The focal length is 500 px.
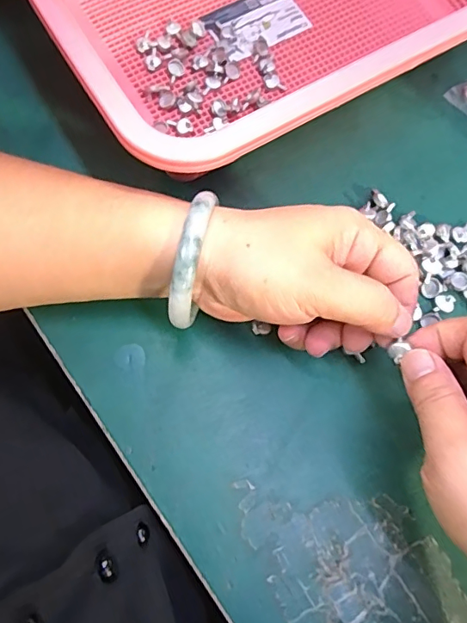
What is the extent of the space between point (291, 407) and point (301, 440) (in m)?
0.018

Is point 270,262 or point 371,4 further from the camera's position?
point 371,4

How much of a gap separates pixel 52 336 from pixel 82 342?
1.7 cm

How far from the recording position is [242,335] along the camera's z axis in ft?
0.952

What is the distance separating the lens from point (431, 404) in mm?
220

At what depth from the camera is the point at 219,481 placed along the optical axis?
267 mm

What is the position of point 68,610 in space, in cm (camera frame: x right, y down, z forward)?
(-6.3, 11.3, 19.4)

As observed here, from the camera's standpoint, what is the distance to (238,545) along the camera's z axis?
25.9cm

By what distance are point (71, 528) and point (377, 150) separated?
285 mm

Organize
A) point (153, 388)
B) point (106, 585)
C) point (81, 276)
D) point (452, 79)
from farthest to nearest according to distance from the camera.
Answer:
1. point (452, 79)
2. point (153, 388)
3. point (81, 276)
4. point (106, 585)

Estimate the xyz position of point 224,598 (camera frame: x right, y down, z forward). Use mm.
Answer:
(-5, 138, 253)

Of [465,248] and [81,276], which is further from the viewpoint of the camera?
[465,248]

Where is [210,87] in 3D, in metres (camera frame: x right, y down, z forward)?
(-0.016, -0.148, 0.321)

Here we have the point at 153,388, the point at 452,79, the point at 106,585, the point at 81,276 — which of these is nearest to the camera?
the point at 106,585

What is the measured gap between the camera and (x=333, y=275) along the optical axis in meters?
0.217

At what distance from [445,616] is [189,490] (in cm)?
13.5

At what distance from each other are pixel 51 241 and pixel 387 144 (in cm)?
23.1

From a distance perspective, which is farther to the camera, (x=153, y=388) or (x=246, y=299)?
(x=153, y=388)

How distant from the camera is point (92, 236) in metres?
0.231

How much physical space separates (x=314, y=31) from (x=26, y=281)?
26.6cm

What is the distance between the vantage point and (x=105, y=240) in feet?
0.757

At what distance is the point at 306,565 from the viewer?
25.9cm

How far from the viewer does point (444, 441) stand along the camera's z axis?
207mm
